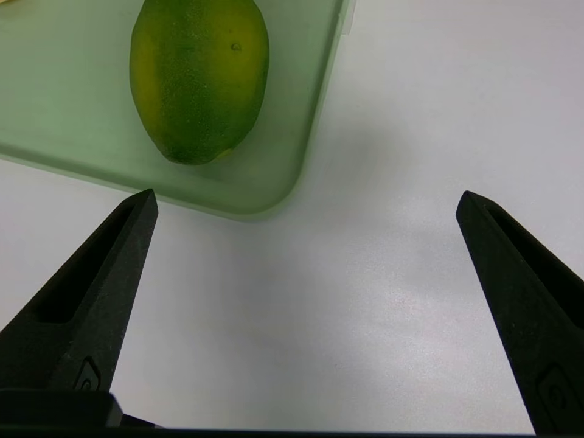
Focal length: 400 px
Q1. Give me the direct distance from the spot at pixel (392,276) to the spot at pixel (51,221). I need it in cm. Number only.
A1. 20.7

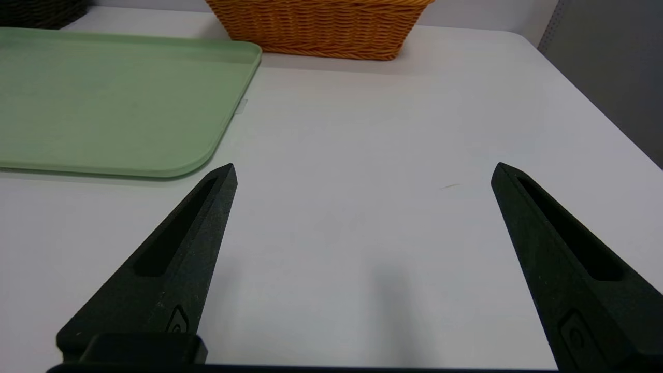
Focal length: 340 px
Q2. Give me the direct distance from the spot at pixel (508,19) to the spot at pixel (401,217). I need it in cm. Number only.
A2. 48.9

